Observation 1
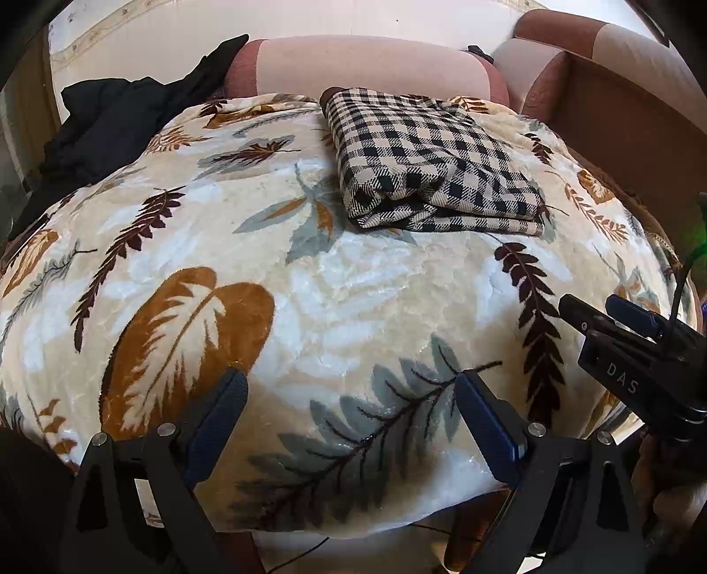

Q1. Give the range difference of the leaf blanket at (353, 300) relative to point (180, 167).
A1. -5.4 inches

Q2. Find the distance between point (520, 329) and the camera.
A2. 6.5 inches

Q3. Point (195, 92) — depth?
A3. 17.1 inches

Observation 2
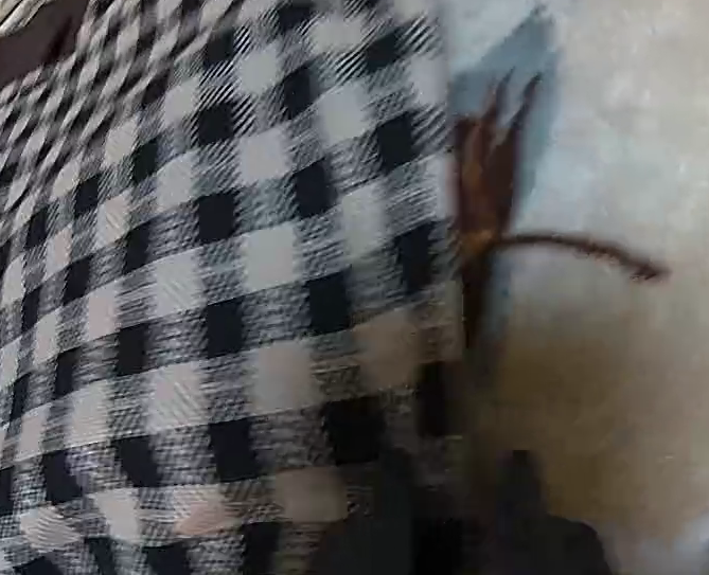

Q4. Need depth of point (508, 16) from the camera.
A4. 7.1 inches

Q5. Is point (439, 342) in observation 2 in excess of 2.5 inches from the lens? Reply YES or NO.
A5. YES

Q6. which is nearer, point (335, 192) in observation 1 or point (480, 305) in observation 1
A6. point (480, 305) in observation 1

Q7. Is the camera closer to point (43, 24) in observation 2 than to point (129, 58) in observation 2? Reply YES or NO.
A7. NO

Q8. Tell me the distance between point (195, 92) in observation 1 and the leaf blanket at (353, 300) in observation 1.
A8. 26.4 inches

